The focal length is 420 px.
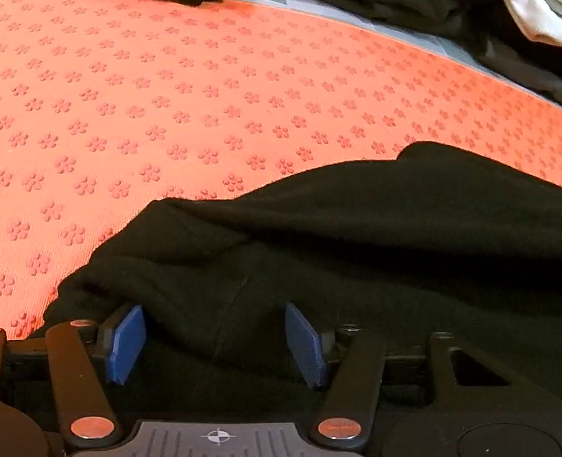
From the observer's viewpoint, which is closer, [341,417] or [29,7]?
[341,417]

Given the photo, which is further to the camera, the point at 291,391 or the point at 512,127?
the point at 512,127

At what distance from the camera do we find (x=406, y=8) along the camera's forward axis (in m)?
0.392

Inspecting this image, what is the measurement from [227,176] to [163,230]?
0.247 feet

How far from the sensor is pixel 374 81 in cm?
33.1

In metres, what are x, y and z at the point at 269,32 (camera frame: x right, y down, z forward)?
(-0.006, -0.163, 0.323)

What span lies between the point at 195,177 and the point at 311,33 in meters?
0.208

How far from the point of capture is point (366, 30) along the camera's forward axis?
0.389 meters

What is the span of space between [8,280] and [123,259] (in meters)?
0.062

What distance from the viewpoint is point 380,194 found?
176 mm

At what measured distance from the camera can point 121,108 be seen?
0.743 feet

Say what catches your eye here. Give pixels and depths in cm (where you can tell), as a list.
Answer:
- orange flower-patterned mat [122,118]: 22.2 cm
- black garment [392,253]

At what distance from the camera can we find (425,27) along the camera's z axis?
0.419m

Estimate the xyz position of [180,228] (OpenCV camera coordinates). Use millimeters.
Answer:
(-39, 0, 159)

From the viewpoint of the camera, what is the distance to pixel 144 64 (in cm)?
25.3

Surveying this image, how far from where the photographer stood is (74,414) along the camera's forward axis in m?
0.059

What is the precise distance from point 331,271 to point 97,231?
0.108 metres
